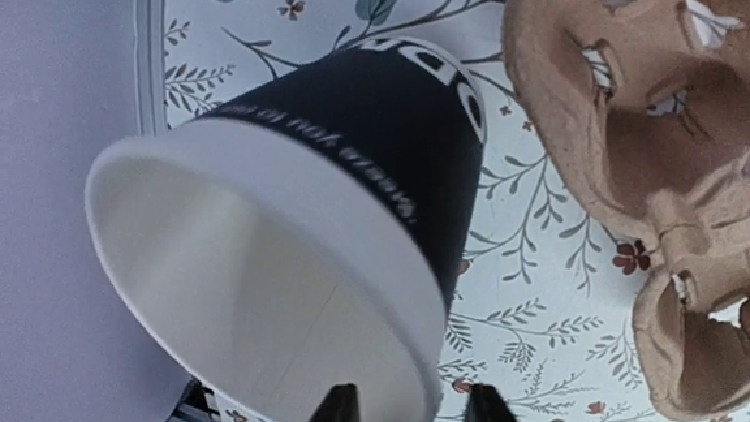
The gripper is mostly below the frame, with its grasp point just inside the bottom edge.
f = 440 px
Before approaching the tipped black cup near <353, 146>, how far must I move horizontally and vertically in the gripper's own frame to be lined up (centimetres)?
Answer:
Left: 1.2 centimetres and up: 5.5 centimetres
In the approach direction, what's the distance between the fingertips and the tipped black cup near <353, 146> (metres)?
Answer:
0.020 metres
